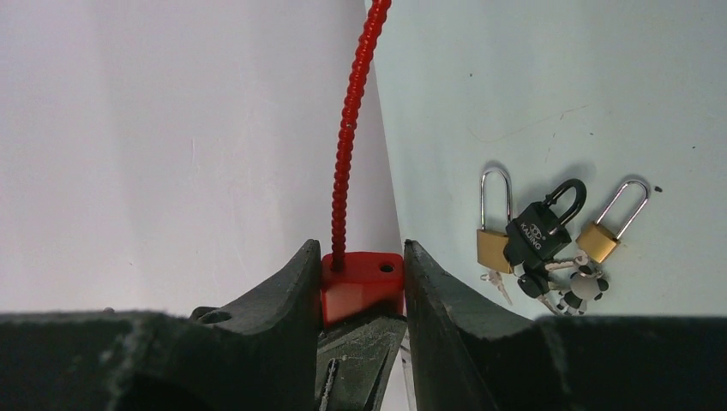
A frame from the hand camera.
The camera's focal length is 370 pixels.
the black padlock seen at (538, 235) span across	52 mm
estimated 3D distance, the black padlock seen at (538, 235) to the red padlock seen at (367, 284)	293 mm
